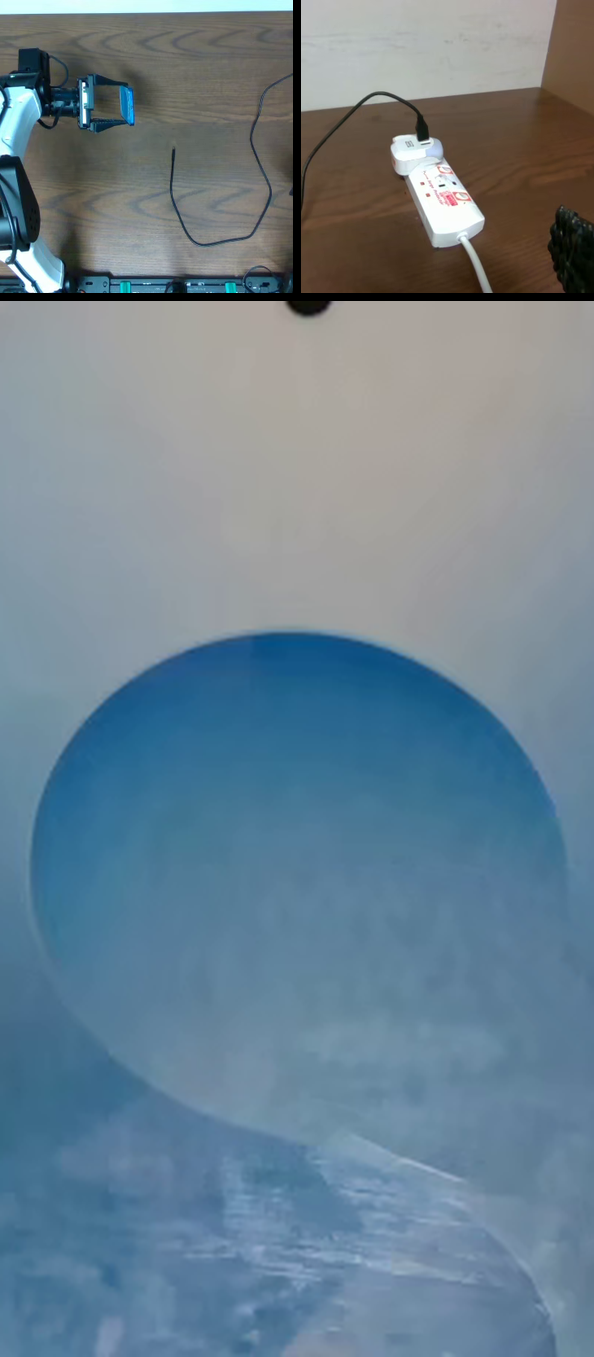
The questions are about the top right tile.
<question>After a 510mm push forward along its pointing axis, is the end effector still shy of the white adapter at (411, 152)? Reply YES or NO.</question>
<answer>NO</answer>
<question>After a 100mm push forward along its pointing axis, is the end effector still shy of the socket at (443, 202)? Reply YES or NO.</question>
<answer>YES</answer>
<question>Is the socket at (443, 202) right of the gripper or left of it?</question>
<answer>right</answer>
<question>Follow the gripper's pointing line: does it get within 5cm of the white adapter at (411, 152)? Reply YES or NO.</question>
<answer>NO</answer>
